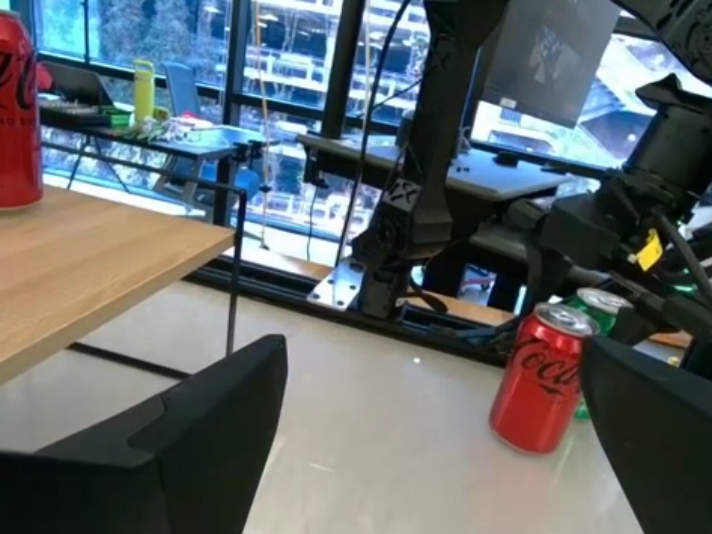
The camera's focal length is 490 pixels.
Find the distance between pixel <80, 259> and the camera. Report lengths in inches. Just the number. 10.9
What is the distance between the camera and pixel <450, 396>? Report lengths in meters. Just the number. 0.481
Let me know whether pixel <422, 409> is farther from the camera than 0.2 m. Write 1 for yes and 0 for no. 1
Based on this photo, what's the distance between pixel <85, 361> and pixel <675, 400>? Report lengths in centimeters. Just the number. 46.7
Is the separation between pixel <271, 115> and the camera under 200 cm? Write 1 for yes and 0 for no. 0
